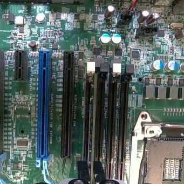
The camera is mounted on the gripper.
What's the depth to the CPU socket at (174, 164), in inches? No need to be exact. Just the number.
8

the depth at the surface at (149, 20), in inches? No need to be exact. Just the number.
7

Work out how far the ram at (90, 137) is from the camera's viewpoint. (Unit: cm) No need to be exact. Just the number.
19

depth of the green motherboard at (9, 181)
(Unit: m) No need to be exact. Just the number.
0.18

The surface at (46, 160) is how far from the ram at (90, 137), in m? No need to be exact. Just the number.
0.04

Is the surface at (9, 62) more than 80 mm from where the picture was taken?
Yes

